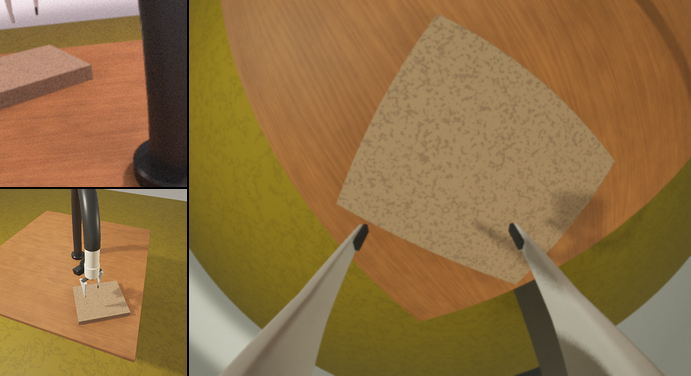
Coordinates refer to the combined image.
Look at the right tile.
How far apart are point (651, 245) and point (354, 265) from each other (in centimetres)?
309.5

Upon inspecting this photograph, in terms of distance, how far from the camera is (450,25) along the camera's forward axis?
0.133 m

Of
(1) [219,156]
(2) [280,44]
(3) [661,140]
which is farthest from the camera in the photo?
(1) [219,156]

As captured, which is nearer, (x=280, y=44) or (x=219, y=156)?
(x=280, y=44)

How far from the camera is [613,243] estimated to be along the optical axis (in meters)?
1.320

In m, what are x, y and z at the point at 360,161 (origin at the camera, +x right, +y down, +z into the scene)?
(-0.073, -0.025, 0.177)

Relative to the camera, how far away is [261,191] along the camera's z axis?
107.1cm

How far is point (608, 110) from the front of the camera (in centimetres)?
18.6

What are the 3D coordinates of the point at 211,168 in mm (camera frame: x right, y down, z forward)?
(-2017, -170, 977)

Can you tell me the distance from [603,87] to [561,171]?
13.4cm

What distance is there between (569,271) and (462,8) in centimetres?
188.3

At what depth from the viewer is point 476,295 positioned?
0.967ft

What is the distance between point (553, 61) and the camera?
0.169 meters

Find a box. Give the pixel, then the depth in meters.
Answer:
(473, 156), 0.178 meters

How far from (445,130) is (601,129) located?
0.674 ft

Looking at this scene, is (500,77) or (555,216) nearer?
(500,77)

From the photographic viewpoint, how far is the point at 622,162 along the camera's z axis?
0.213 meters

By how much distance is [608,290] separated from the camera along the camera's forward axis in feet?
5.327
